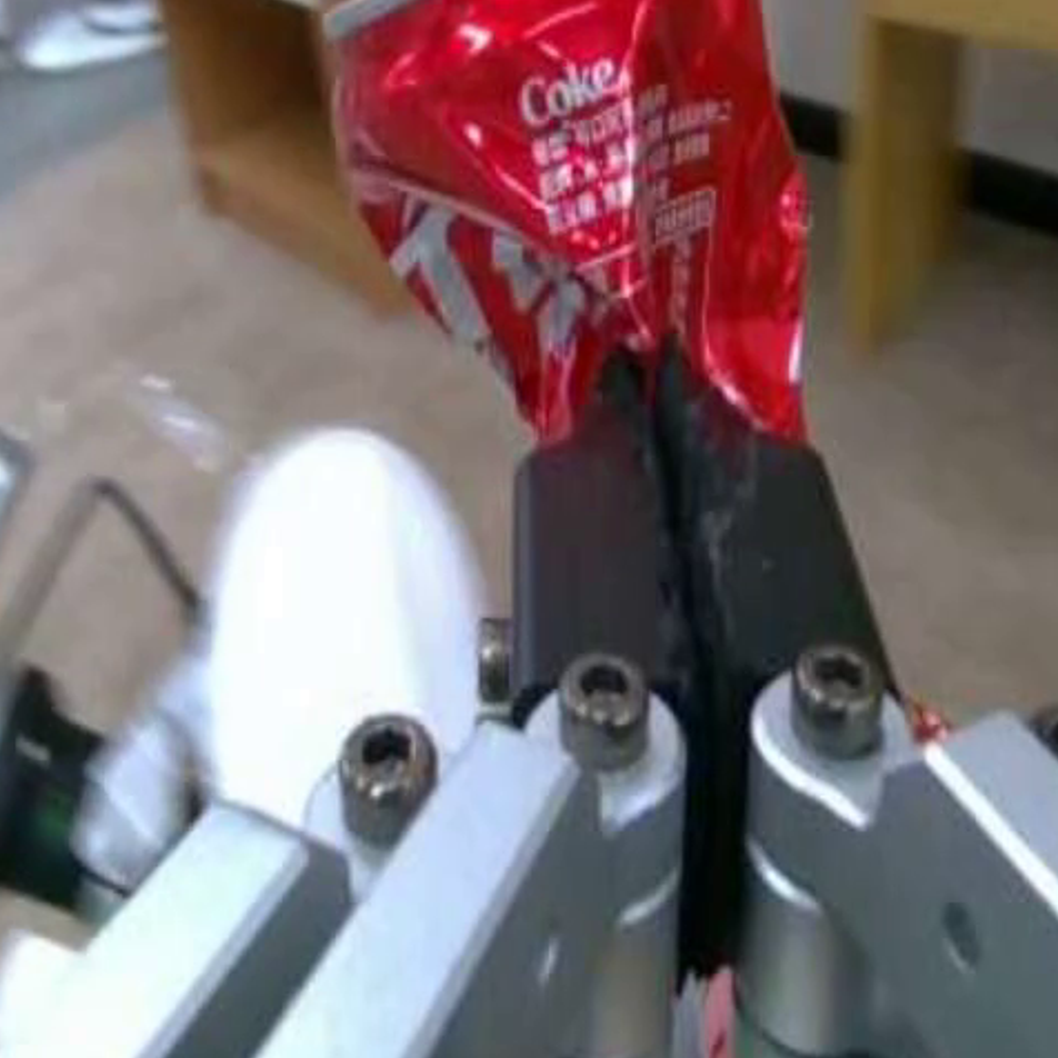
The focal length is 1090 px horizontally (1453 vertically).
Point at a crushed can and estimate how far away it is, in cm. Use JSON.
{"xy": [574, 192], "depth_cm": 11.9}
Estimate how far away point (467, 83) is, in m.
0.118
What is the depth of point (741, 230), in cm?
13.2
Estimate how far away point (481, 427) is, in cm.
108.9
